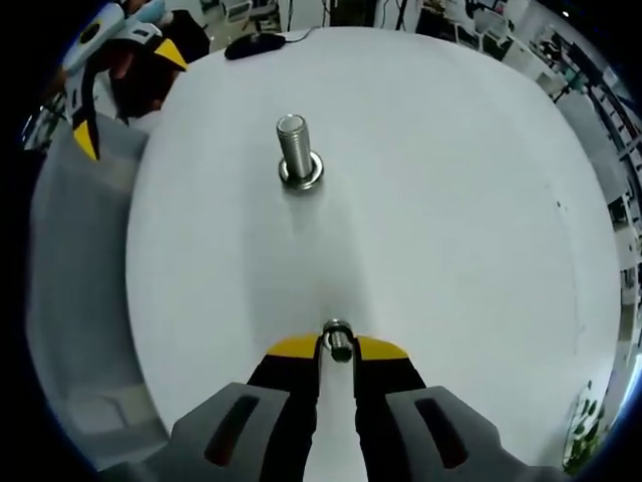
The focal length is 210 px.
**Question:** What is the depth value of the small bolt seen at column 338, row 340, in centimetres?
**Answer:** roughly 12.2 cm

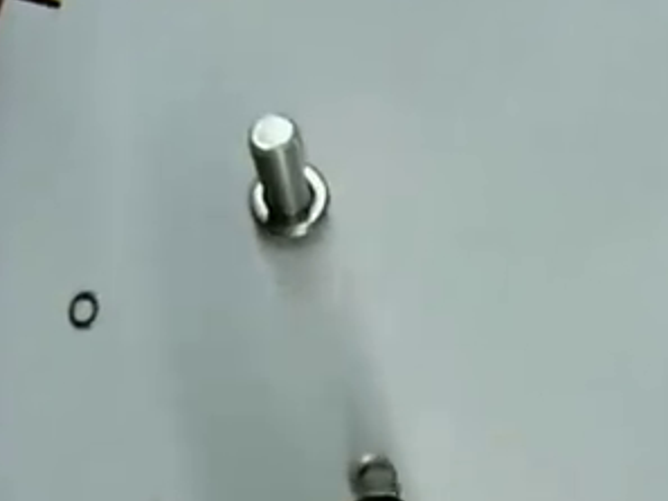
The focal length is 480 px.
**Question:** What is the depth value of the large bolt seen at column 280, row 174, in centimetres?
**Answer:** roughly 17.8 cm

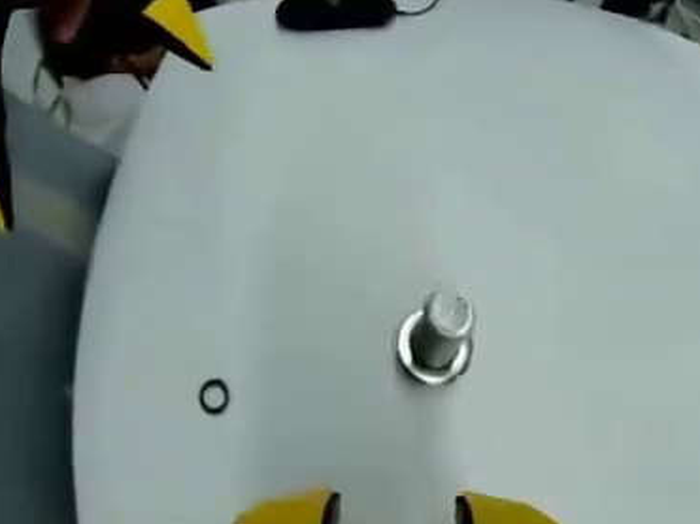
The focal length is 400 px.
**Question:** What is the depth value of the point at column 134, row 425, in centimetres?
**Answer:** roughly 18.8 cm

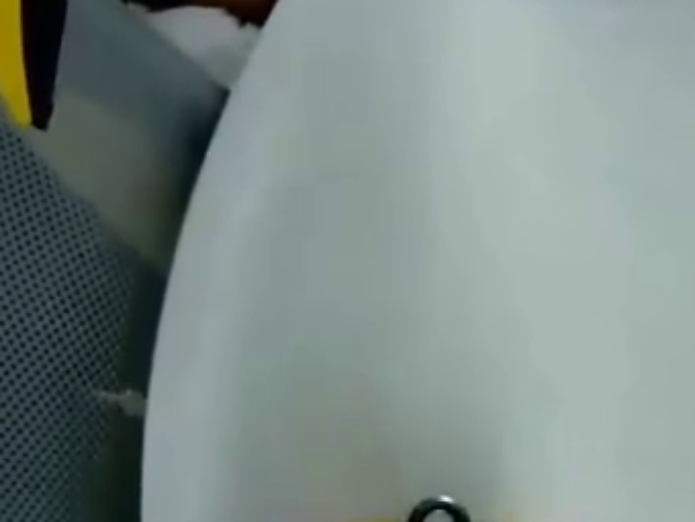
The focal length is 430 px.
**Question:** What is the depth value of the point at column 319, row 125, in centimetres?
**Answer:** roughly 18.2 cm

